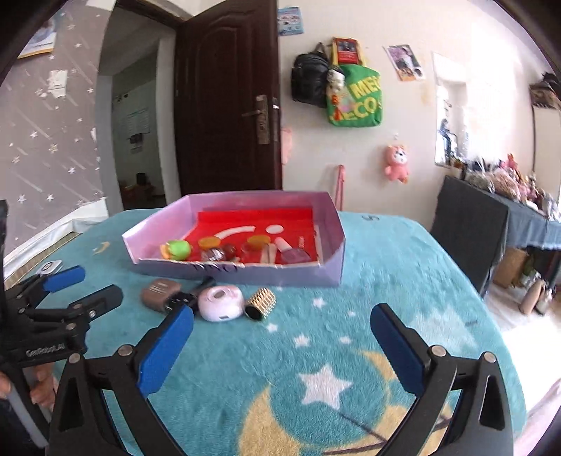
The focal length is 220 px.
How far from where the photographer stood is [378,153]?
1.161 meters

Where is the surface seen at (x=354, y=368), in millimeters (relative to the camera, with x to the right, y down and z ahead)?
(63, 108, 155)

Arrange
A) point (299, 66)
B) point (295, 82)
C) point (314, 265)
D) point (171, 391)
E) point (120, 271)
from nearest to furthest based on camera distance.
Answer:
point (171, 391) → point (314, 265) → point (120, 271) → point (299, 66) → point (295, 82)

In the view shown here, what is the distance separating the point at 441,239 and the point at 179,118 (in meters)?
1.949

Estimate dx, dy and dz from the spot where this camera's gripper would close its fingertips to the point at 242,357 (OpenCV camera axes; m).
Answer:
(-0.036, 0.067, 0.043)

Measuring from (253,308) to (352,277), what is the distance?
14.0 cm

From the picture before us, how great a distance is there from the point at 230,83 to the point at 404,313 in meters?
1.228

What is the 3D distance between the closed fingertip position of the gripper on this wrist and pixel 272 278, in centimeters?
12.6

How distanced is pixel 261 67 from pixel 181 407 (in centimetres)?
119.7

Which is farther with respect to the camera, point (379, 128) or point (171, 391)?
point (379, 128)

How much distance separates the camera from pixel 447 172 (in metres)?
1.103

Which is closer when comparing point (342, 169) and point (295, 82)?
point (295, 82)

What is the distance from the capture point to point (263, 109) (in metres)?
0.890

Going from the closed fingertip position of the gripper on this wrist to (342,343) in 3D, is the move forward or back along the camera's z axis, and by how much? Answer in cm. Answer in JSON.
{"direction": "forward", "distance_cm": 5.3}

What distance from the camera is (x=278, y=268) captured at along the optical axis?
24.1 centimetres

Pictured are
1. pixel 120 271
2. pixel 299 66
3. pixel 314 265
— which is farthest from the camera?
pixel 299 66

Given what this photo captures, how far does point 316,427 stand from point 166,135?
1749 mm

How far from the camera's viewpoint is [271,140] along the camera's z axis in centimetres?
95.6

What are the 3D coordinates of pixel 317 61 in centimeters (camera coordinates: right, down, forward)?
(18.7, -93.2, 79.7)

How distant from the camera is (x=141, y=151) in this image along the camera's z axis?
3438 millimetres

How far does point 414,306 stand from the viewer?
211 millimetres

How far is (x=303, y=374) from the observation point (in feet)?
0.510

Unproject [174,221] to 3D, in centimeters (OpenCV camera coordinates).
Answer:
(-21.7, -4.4, 39.7)

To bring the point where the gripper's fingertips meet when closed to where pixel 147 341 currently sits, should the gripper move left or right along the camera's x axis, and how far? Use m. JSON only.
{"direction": "left", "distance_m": 0.055}

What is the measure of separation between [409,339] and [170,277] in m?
0.300

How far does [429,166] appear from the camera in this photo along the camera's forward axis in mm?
1121

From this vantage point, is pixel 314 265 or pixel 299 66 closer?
pixel 314 265
